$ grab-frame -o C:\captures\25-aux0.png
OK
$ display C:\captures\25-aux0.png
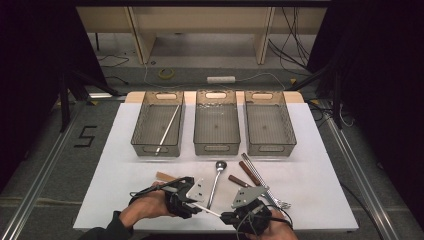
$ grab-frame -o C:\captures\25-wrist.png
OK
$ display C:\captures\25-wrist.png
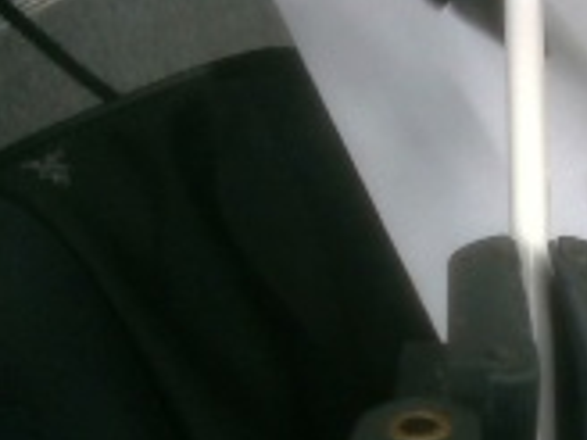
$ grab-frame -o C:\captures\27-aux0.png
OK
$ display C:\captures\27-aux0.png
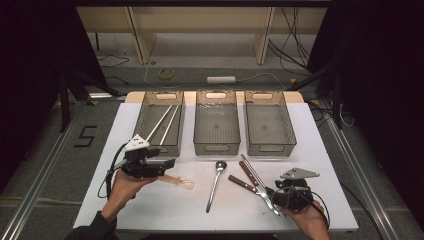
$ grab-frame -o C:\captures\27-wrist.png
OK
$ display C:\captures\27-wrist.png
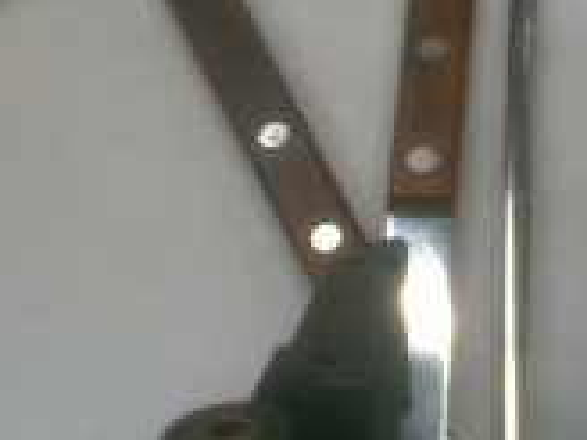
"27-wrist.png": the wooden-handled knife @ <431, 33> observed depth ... 0.165 meters
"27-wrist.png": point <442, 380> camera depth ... 0.135 meters
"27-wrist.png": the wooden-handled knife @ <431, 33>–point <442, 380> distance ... 0.075 meters
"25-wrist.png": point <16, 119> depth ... 1.192 meters
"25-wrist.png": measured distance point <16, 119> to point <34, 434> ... 1.027 meters
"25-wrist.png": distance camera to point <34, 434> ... 0.231 meters
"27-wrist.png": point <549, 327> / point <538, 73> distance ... 0.059 meters
